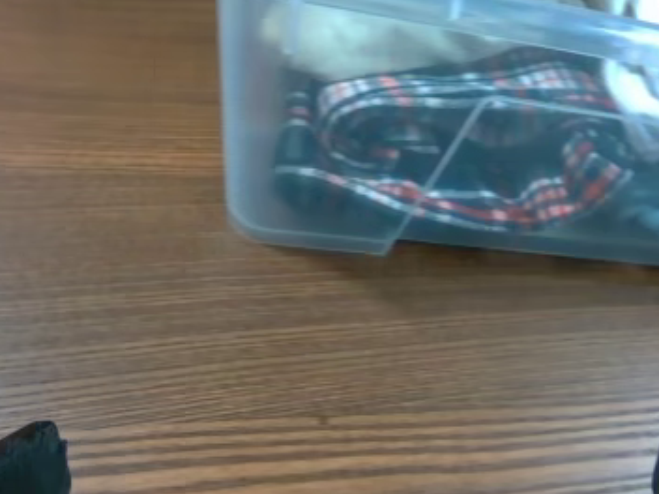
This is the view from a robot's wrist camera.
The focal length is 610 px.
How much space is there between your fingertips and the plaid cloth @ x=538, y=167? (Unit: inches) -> roughly 6.6 in
